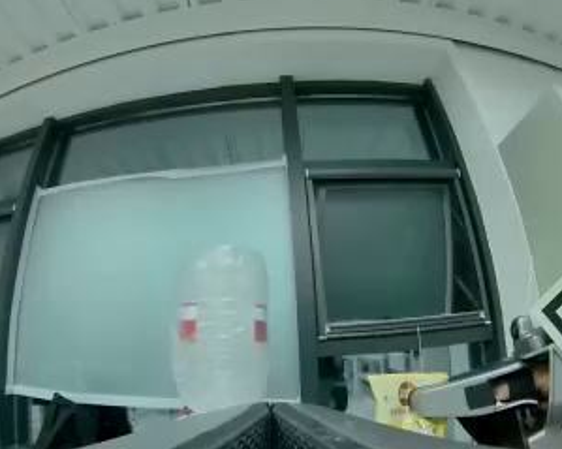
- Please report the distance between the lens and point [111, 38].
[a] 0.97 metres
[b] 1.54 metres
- b
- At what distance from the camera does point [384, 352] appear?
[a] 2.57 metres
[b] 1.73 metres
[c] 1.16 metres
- c
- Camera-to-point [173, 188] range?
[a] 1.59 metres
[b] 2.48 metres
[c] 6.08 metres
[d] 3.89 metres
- a
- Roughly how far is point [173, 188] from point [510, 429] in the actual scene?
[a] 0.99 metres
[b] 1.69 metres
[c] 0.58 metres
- b
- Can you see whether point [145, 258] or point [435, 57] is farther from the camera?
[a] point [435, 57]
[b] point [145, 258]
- a
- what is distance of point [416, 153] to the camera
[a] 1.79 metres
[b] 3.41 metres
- a
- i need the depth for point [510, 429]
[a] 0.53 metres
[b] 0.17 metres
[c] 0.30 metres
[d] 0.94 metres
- b
